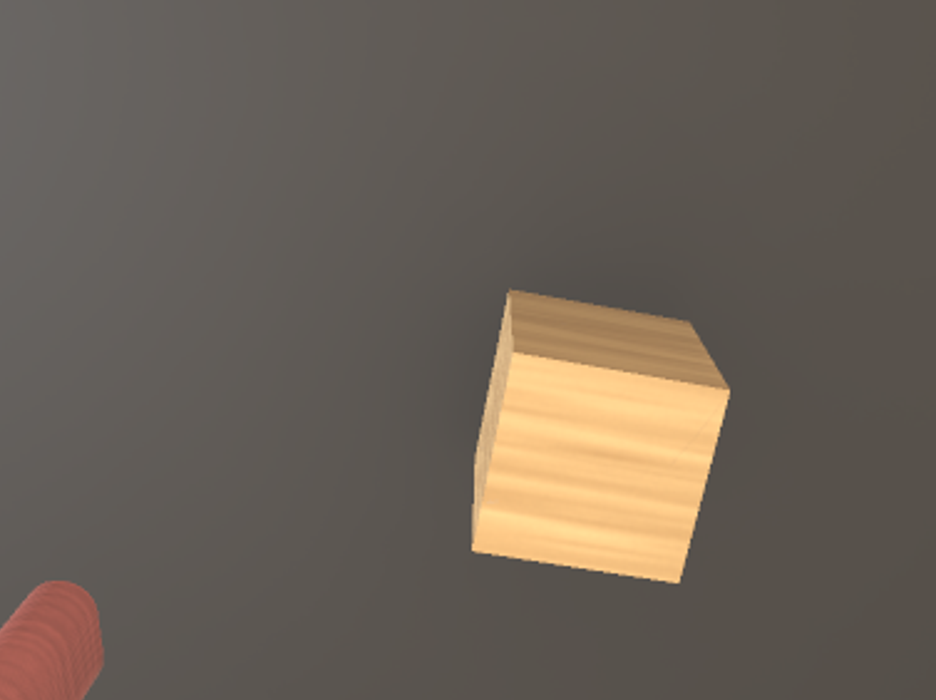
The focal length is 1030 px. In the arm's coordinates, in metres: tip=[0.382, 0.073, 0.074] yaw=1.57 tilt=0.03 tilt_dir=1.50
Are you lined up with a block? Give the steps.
Block: at (594, 438)
Spot straight below the gripper: (606, 496)
Error right in the image: about -0.002 m
Error up in the image: about 0.008 m
Image right, in the arm's axes = (cos(yaw), sin(yaw)) = (cos(1.57), sin(1.57)) = (0.001, 1.000)
Image up, in the arm's axes = (-sin(yaw), cos(yaw)) = (-1.000, 0.001)
Move = error right * image right + error up * image up = -0.002 * (0.001, 1.000) + 0.008 * (-1.000, 0.001) = (-0.008, -0.002) m
Goal = tip + move = (0.382, 0.073) + (-0.008, -0.002) = (0.374, 0.071) m
Length of the move = sqrt((-0.008)^2 + (-0.002)^2) = 0.008 m
Lined up (within 0.02 m)? 0.008 < 0.02, so yes
